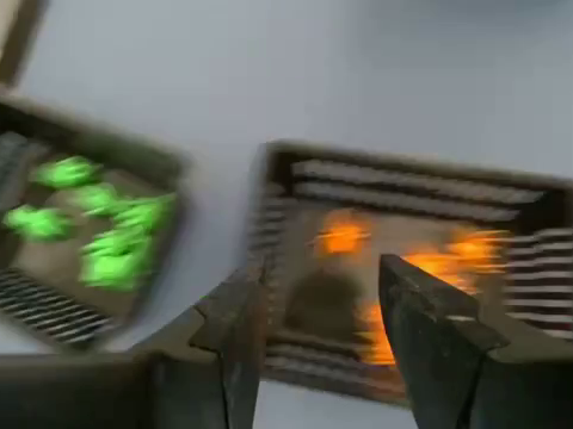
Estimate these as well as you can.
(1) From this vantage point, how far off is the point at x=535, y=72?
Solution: about 0.245 metres
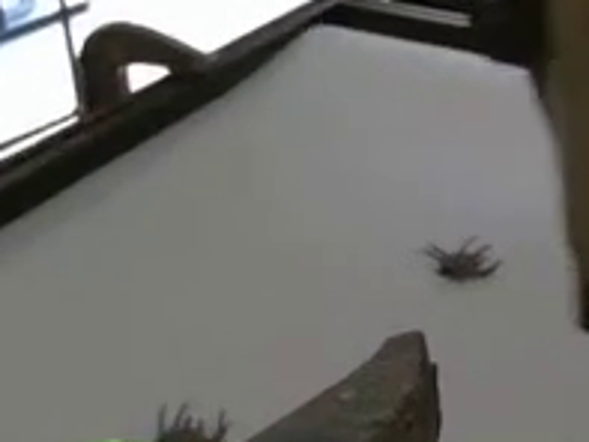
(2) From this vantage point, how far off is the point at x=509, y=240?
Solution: about 0.440 metres
